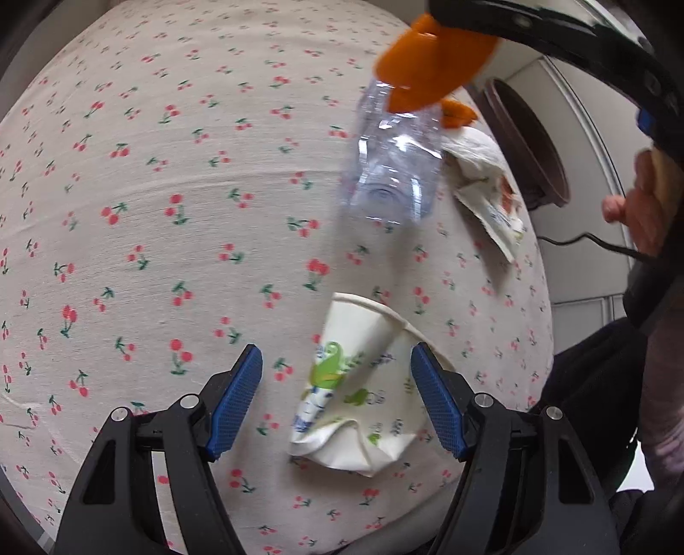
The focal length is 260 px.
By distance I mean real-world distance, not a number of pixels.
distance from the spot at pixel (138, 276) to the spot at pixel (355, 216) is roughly 13.2 cm
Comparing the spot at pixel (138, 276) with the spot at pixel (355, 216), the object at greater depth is the spot at pixel (355, 216).
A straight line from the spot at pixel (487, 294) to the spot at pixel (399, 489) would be 17.6 cm long.
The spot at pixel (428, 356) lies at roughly 10.5 cm from the camera.
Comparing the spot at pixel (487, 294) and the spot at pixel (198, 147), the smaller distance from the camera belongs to the spot at pixel (198, 147).
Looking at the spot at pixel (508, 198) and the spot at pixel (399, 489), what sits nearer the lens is the spot at pixel (399, 489).
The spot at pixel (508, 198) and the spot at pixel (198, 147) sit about 27.9 cm from each other.
